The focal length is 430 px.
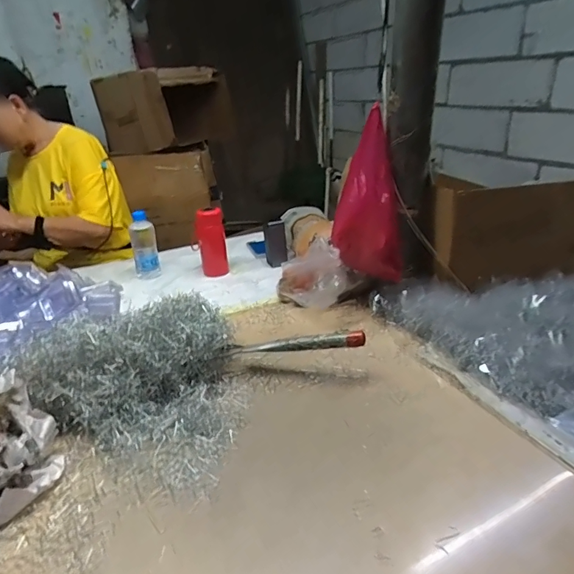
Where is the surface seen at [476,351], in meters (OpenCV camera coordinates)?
(0.323, 0.111, 0.727)

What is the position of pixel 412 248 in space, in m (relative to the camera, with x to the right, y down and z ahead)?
(0.255, -0.079, 0.871)

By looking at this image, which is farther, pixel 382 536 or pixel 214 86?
pixel 214 86

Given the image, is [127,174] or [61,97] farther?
[61,97]

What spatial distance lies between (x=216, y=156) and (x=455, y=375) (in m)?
2.114

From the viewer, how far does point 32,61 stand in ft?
7.610

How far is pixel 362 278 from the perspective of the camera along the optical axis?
3.087 feet

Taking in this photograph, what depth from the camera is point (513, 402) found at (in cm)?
65.4

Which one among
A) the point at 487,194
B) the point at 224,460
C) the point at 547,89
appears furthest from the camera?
the point at 547,89

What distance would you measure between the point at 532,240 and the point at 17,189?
4.907ft

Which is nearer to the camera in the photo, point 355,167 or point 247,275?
point 355,167

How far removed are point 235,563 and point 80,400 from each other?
1.018 ft

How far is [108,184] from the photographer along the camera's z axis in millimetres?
1260

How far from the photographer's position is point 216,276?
114.2 centimetres

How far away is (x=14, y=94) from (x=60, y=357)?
968 mm

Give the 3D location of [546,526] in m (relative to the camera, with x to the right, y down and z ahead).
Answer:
(0.284, 0.262, 0.467)

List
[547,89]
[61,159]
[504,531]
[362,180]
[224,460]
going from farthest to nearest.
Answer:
[547,89], [61,159], [362,180], [224,460], [504,531]

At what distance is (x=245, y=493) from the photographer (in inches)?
21.10

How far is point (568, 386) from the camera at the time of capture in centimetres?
66.1

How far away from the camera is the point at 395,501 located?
513 mm

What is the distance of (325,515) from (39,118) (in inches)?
51.94

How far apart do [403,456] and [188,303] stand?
404mm

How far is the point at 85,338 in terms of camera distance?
61.7 centimetres
